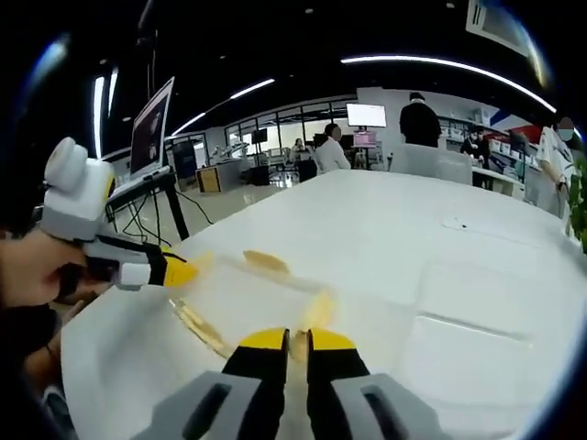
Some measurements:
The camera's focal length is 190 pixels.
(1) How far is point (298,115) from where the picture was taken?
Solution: It's roughly 165.7 inches from the lens.
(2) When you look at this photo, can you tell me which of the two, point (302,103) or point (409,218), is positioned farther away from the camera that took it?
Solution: Point (302,103), it's more distant.
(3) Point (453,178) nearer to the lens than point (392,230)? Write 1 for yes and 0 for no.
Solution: 0
